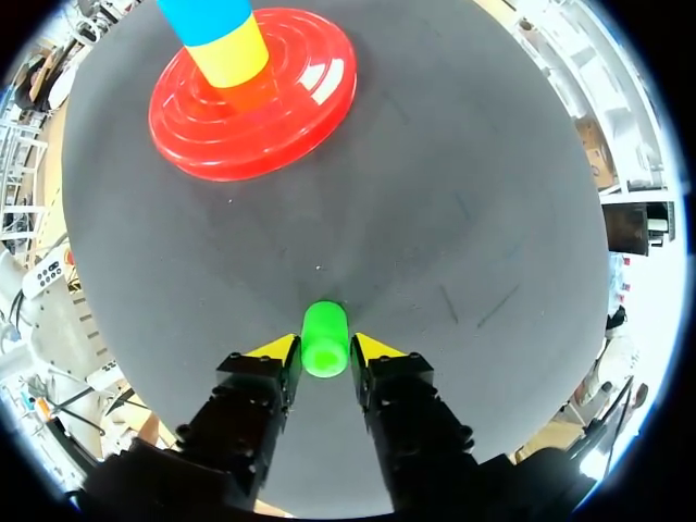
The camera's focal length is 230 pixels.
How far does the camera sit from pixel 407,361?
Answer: 7.9 centimeters
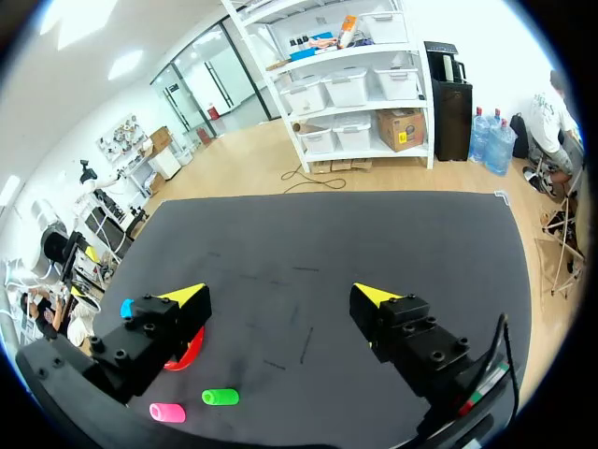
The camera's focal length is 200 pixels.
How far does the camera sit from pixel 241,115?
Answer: 391.9 centimeters
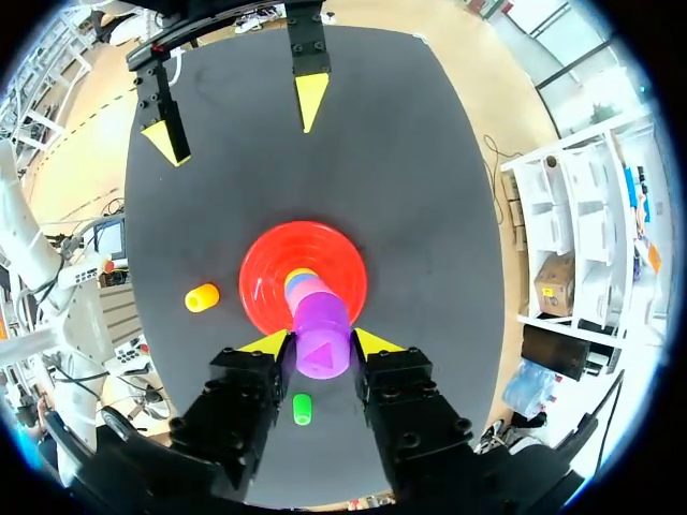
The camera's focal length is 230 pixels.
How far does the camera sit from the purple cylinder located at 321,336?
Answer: 9.4 centimeters
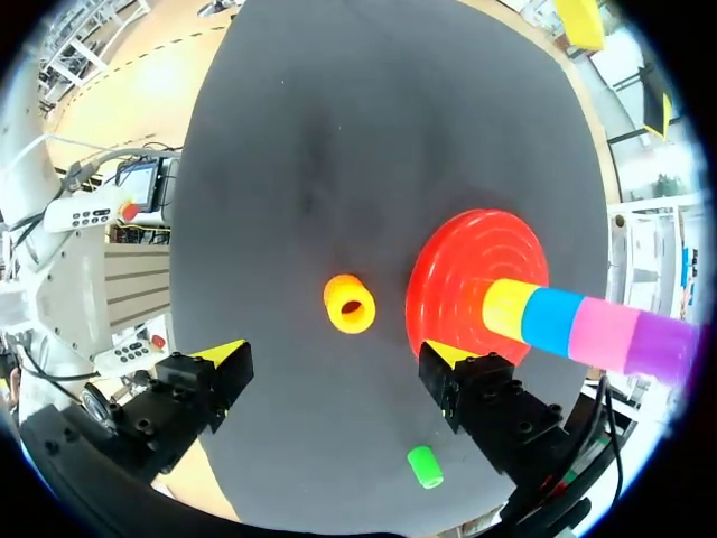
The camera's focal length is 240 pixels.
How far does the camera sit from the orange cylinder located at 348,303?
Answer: 14.1 centimeters
